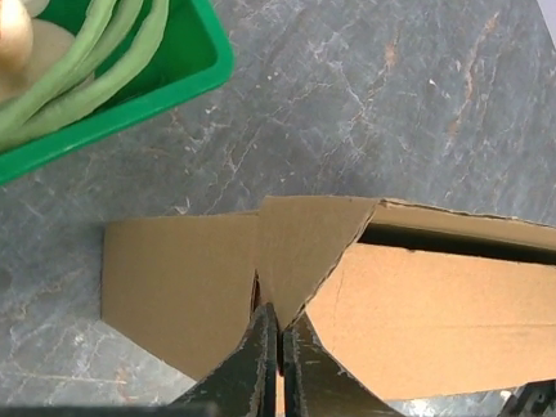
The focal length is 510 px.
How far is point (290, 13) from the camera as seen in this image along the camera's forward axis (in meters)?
0.407

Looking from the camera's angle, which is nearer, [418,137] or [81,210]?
[81,210]

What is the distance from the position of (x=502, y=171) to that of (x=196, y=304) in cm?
45.6

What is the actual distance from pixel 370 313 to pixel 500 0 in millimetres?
524

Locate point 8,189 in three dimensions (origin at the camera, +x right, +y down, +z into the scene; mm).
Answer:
(-152, -10, 288)

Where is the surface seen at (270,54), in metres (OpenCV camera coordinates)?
(-0.005, -0.116, 0.394)

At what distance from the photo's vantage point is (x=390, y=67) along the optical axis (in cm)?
46.3

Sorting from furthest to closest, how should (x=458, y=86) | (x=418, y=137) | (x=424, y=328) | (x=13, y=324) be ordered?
1. (x=458, y=86)
2. (x=418, y=137)
3. (x=13, y=324)
4. (x=424, y=328)

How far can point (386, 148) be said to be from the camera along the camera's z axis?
451 mm

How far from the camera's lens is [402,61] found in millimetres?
472

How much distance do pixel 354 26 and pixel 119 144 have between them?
234 millimetres

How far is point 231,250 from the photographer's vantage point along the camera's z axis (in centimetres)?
16.5

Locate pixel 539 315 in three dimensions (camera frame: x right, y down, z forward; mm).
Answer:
(124, 51, 232)

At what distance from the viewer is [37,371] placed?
28.6cm

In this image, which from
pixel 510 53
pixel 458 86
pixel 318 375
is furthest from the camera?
pixel 510 53

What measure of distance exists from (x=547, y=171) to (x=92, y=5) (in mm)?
540

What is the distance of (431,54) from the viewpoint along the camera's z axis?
494mm

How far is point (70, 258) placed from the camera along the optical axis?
0.991 ft

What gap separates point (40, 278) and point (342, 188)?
23.7 cm

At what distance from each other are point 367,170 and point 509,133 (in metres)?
0.219

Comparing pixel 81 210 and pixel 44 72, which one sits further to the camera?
pixel 81 210

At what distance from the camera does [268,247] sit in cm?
14.1

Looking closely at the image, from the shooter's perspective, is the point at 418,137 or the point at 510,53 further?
the point at 510,53
